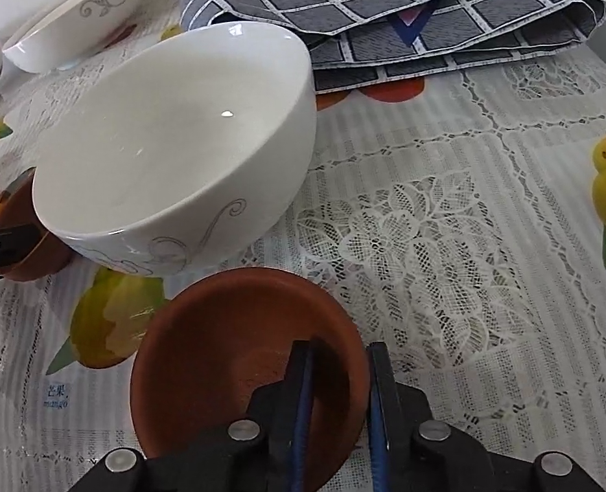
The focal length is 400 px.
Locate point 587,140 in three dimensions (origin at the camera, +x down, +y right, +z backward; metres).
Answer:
(-0.053, 0.137, -0.154)

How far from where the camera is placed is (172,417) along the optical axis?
112 mm

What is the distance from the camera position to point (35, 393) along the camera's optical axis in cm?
15.1

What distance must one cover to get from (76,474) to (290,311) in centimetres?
11.8

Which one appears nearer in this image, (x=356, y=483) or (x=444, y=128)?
(x=356, y=483)

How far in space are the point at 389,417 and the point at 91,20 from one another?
42.4 cm

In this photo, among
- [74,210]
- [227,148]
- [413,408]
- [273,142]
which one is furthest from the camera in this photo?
[227,148]

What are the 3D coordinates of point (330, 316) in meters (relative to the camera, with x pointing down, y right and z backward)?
(0.020, 0.008, -0.111)

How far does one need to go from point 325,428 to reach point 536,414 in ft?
0.22

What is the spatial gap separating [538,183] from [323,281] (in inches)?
3.99

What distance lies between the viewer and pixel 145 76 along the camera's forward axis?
17.5 centimetres

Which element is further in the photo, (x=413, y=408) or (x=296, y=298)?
(x=296, y=298)

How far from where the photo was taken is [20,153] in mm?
286

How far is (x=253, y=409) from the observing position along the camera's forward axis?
0.09 metres

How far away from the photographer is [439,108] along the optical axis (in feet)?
0.61

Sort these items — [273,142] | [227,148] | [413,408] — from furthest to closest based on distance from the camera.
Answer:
[227,148]
[273,142]
[413,408]

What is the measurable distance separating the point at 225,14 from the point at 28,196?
0.15 m

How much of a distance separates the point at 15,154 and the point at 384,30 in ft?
1.06

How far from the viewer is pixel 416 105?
189mm

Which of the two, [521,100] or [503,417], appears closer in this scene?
[503,417]

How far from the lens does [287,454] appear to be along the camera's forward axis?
2.87 inches

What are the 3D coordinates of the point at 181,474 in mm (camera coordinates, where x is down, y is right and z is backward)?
(42, -24, -64)

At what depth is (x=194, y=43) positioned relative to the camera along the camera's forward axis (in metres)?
0.17
